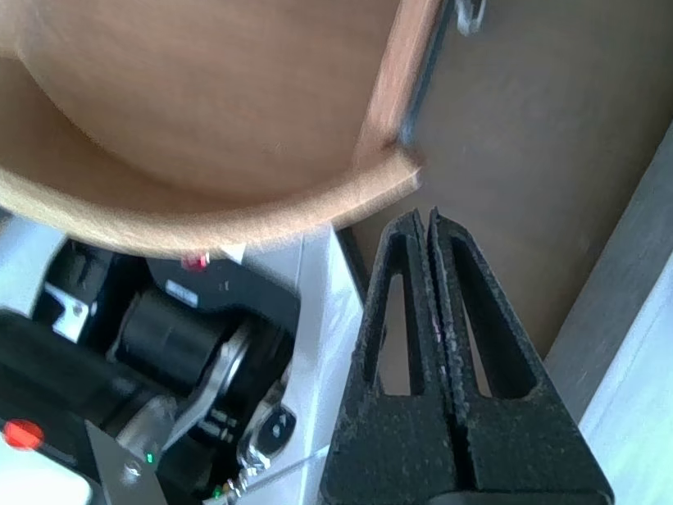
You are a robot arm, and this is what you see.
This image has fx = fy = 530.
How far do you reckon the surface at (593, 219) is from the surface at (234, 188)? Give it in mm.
647 millimeters
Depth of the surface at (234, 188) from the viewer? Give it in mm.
360 millimeters
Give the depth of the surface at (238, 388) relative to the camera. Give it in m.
0.763 meters
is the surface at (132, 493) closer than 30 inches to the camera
yep
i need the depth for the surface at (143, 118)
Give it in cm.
36.2 centimeters
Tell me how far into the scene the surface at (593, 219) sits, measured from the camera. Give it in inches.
31.7 inches
